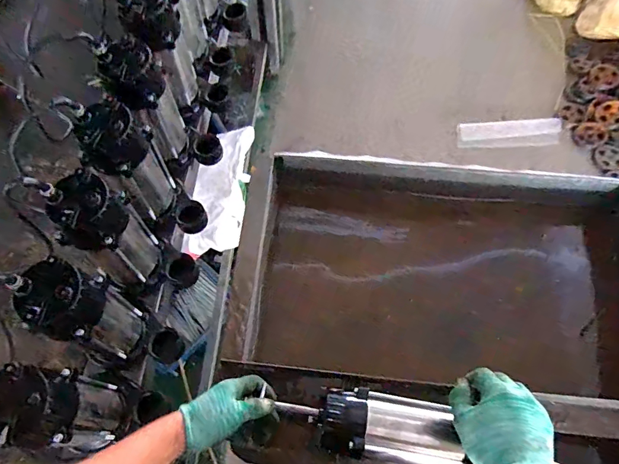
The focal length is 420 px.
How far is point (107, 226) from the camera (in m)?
0.600
